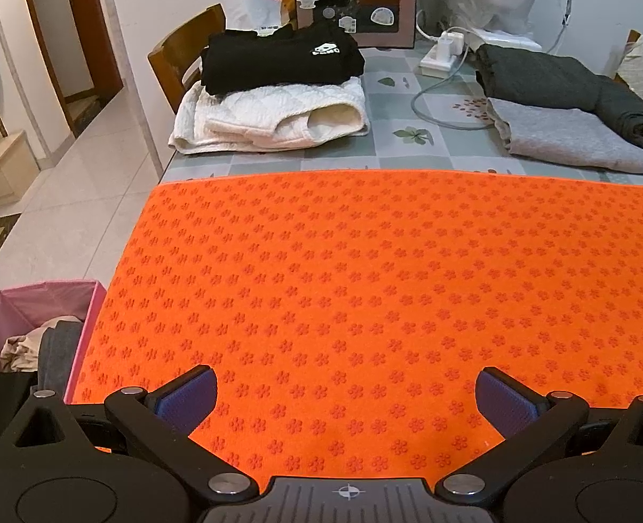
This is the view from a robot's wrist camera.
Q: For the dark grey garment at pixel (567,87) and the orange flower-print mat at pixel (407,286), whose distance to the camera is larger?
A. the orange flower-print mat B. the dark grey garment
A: B
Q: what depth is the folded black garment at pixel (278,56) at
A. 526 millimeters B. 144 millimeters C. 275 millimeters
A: A
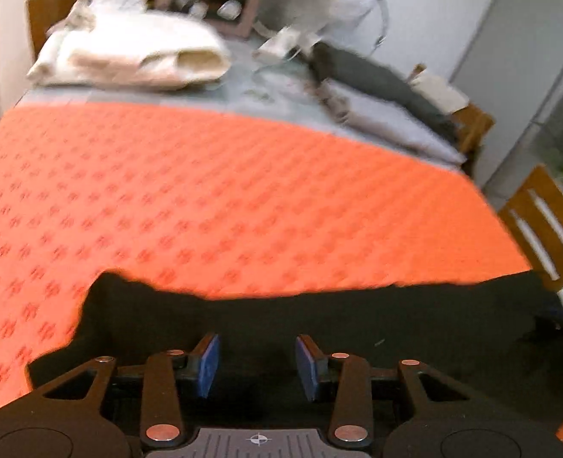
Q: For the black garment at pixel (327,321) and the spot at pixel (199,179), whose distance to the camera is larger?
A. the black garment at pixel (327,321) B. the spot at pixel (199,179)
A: B
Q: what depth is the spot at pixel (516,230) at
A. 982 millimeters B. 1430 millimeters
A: A
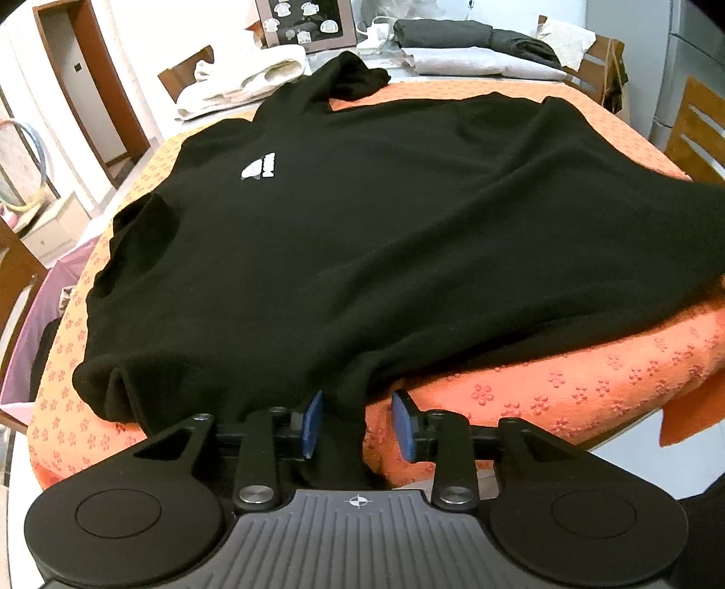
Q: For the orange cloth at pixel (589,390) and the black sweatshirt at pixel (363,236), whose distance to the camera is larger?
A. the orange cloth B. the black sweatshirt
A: B
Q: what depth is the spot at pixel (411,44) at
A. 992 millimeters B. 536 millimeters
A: B
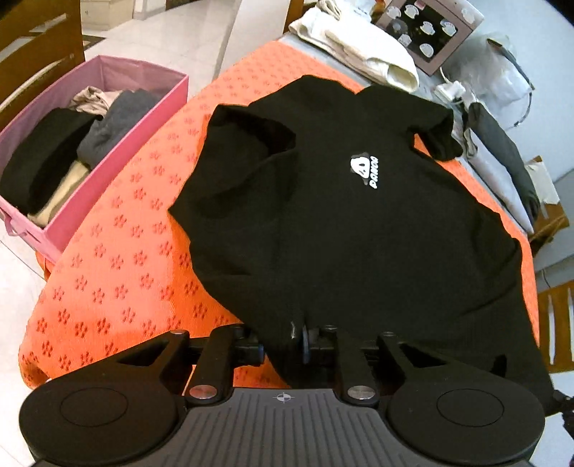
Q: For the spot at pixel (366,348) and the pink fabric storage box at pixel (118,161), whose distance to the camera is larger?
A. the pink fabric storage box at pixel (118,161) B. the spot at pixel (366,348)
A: A
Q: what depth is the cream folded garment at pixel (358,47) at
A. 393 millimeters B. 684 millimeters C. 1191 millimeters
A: A
